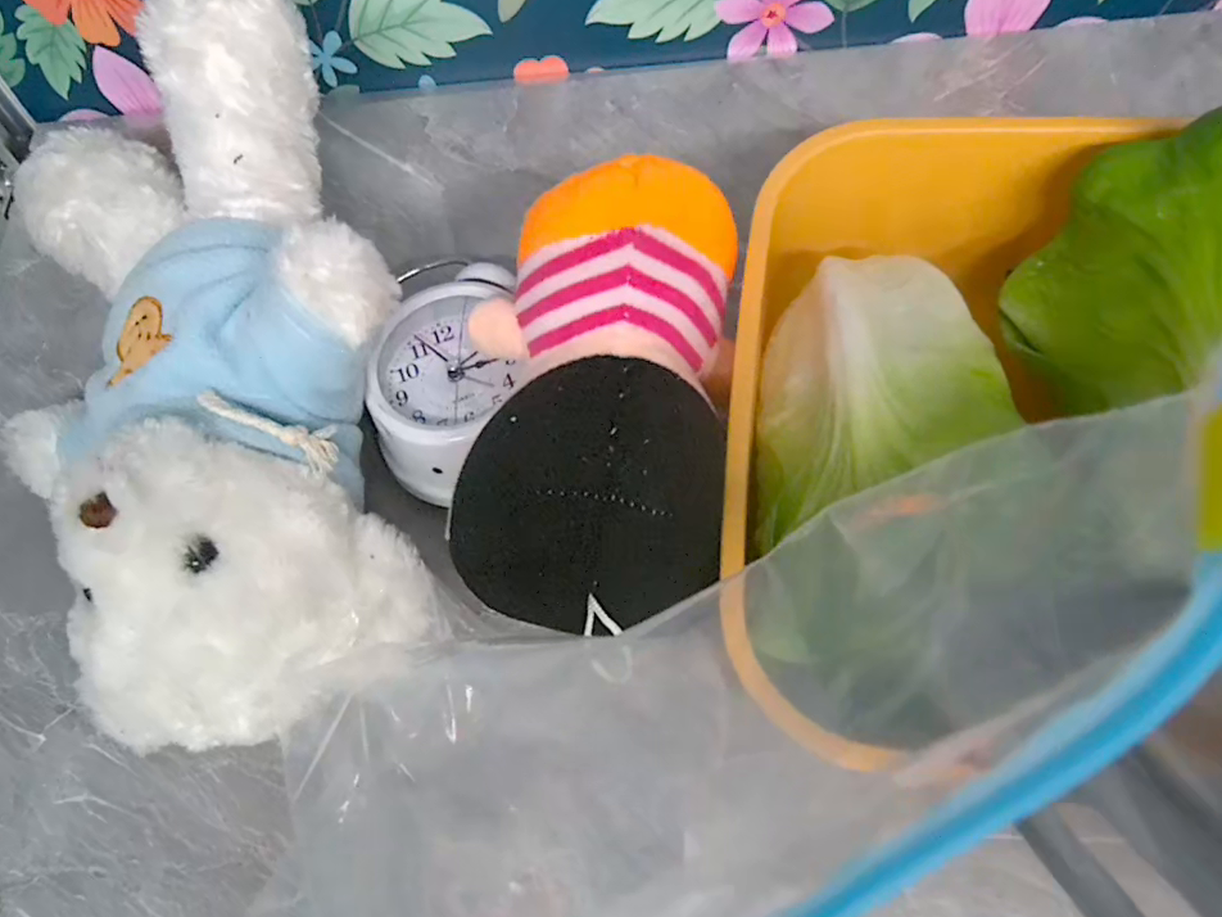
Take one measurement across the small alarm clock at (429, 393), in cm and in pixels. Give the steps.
True size ~ 10.0 cm
Edges: (389, 465), (501, 268)
Size in pixels = sqrt((501 - 389)**2 + (465 - 268)**2) = 227 px
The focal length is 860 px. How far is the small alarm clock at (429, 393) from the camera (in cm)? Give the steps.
Distance from the camera = focal length * true size / size in pixels = 860 * 10.0 / 227 = 37.9 cm
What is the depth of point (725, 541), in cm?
29.4
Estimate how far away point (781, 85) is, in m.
0.462
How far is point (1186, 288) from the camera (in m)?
0.294
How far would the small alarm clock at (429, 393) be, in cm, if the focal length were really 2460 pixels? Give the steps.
Distance from the camera = focal length * true size / size in pixels = 2460 * 10.0 / 227 = 108.4 cm
